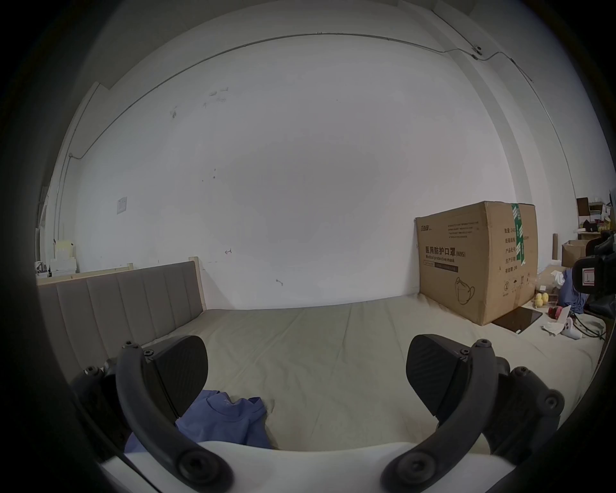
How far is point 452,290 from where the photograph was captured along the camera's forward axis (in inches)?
27.69

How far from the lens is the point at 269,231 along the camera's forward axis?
112.7 centimetres

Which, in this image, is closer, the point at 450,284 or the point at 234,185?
the point at 450,284

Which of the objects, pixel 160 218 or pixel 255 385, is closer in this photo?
pixel 255 385

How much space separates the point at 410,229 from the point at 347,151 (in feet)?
2.171

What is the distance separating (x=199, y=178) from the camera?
1149 mm

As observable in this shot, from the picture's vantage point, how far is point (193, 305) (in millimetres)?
1004

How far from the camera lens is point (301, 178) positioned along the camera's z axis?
1104mm

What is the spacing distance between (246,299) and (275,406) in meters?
0.883

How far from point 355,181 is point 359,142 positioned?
301 mm

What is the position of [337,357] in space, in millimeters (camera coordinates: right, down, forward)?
(98, 373, 538)

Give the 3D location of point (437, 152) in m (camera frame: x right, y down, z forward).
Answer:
(0.968, -0.710, 1.021)

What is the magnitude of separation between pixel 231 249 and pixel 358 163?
39.81 inches

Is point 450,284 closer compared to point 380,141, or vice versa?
point 450,284

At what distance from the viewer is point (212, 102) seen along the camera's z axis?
1134mm

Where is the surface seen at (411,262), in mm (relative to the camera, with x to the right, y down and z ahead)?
(675, 103, 1074)

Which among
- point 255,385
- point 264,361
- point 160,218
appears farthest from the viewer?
point 160,218

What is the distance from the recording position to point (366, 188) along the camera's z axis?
3.539 feet

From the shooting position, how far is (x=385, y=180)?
1.067 m

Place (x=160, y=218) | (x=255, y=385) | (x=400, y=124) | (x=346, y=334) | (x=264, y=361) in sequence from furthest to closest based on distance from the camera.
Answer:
(x=160, y=218) → (x=400, y=124) → (x=346, y=334) → (x=264, y=361) → (x=255, y=385)

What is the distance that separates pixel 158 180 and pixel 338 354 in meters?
1.817

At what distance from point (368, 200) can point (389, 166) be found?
29.4 centimetres

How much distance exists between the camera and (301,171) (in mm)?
1103
